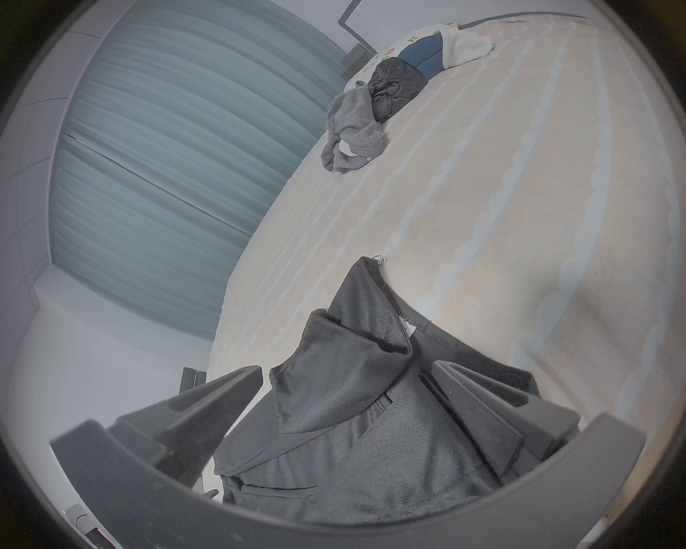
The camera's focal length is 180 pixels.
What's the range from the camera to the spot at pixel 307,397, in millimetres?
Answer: Around 185 mm
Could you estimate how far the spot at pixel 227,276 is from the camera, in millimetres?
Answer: Around 1734 mm
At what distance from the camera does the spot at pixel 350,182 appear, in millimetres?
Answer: Around 344 mm
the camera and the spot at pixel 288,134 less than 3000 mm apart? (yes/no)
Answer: Yes
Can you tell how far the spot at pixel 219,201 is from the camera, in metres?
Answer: Around 1.296 m
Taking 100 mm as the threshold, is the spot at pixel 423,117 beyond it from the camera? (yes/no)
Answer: Yes
